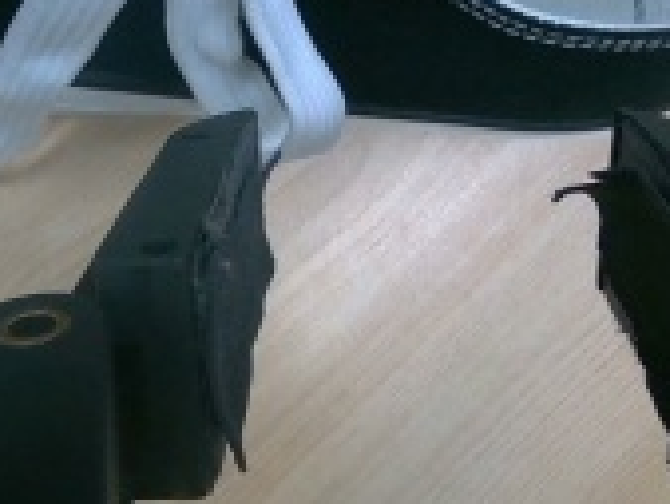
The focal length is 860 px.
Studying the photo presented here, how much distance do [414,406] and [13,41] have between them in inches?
4.68

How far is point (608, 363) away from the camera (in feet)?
0.705

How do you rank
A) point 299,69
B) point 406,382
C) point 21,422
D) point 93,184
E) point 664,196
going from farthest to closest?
point 406,382, point 93,184, point 299,69, point 664,196, point 21,422

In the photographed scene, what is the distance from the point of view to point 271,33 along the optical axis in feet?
0.464

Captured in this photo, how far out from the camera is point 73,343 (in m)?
0.074

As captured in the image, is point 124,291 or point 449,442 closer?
point 124,291

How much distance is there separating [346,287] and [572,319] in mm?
58

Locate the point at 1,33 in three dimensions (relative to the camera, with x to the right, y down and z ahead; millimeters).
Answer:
(-58, -38, 150)

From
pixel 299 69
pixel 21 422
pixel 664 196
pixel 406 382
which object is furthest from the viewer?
pixel 406 382

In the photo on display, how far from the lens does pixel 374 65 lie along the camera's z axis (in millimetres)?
156

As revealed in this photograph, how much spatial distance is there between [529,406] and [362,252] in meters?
0.058

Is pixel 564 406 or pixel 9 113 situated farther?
pixel 564 406

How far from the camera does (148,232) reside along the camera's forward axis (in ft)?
0.276

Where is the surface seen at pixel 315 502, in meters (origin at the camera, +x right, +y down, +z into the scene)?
(-0.004, 0.058, 0.204)

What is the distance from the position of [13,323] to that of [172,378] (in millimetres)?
15

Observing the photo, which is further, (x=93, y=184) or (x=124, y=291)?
(x=93, y=184)

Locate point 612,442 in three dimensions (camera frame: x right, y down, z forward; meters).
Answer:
(0.070, 0.048, 0.218)

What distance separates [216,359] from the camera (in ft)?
0.281

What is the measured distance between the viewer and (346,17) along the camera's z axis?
0.147m

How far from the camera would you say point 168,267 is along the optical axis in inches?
3.12

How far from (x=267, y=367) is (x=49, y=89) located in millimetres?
78

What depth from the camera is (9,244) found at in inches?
7.15

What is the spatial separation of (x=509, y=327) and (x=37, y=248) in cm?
10.9
